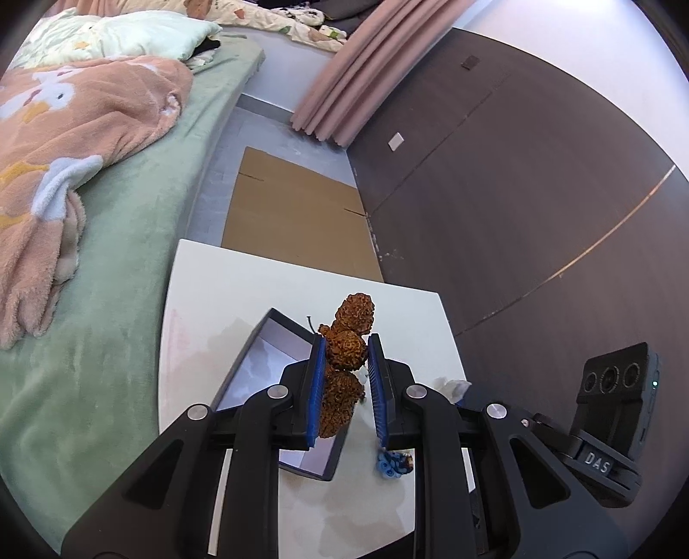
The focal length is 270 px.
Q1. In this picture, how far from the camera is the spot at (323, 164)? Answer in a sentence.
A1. From the lens, the spot at (323, 164) is about 1.479 m away.

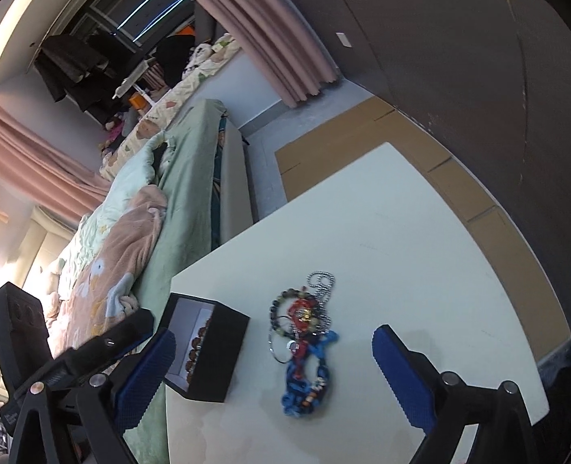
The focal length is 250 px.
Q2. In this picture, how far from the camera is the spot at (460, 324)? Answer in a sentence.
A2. From the lens, the spot at (460, 324) is about 0.161 m away.

